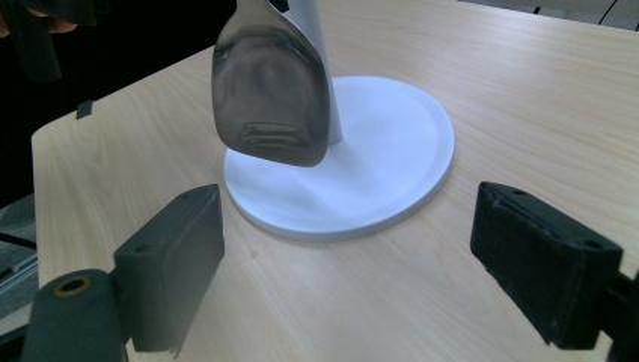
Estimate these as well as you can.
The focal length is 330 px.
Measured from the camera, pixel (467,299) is 19.3 centimeters away.
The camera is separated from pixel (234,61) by 21.5 centimeters.
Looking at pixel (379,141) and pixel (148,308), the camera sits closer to pixel (148,308).
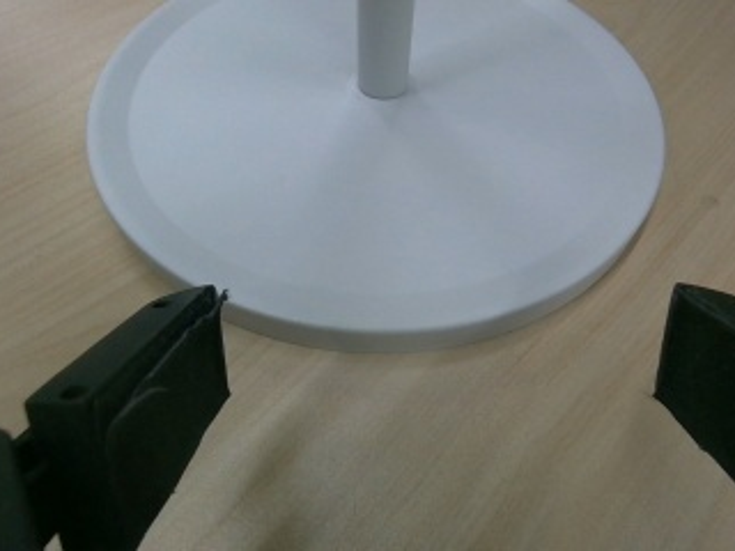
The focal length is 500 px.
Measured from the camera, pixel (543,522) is 11.8 centimeters away.
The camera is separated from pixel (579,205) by 15.7 centimeters.
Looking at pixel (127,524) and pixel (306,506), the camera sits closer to pixel (127,524).
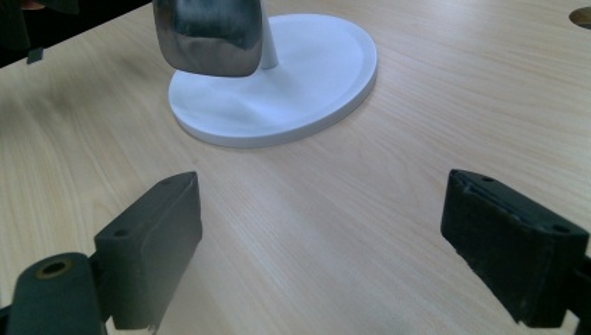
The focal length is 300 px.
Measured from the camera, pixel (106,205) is 23.3 centimeters away.
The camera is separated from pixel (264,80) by 28.8 centimeters.
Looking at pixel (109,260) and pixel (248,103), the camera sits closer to pixel (109,260).
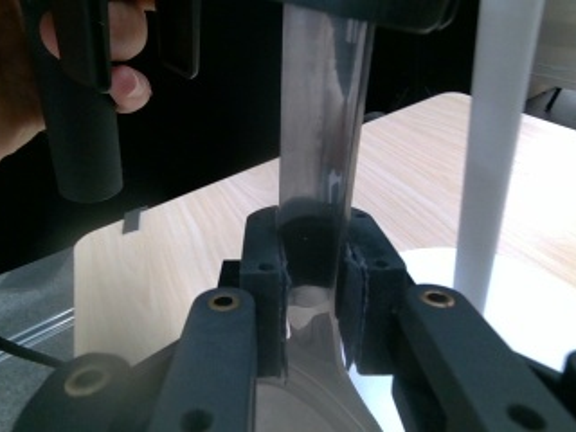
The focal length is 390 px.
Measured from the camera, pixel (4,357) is 125.9 centimeters away.
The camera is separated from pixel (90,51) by 9.2 centimeters.
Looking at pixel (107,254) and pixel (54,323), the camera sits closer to pixel (107,254).
